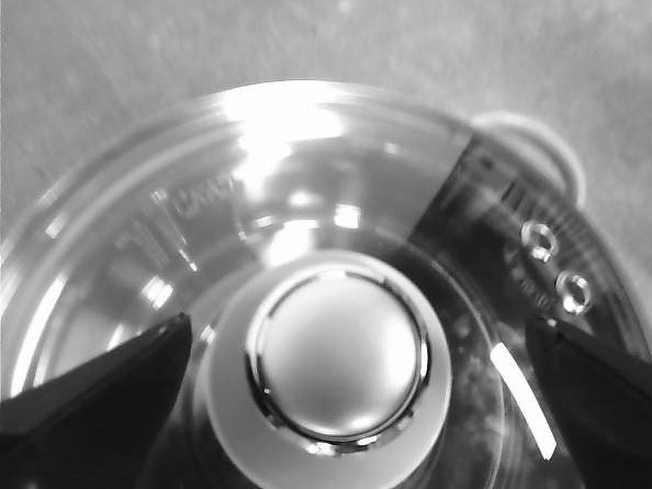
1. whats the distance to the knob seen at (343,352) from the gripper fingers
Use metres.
0.009m.
